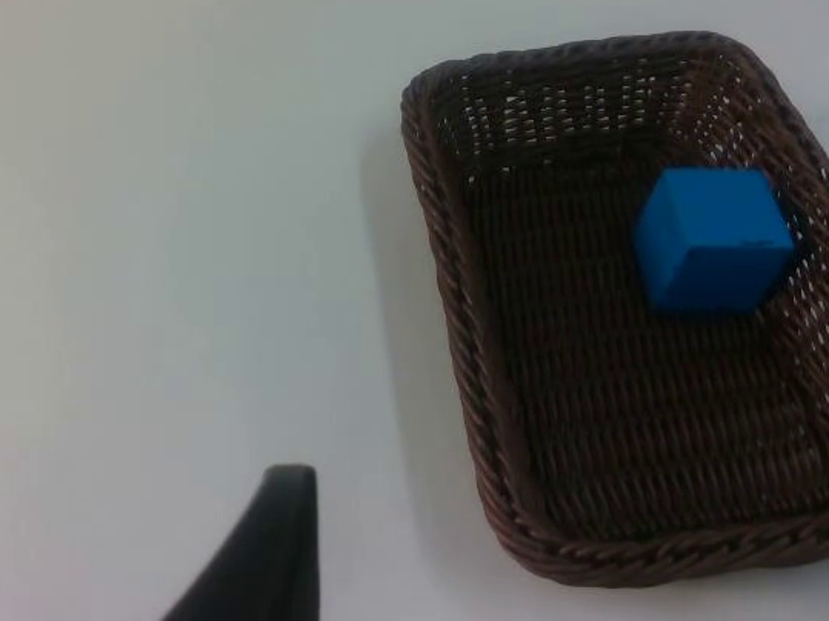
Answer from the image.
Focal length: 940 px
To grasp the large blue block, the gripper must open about 3.0 inches.
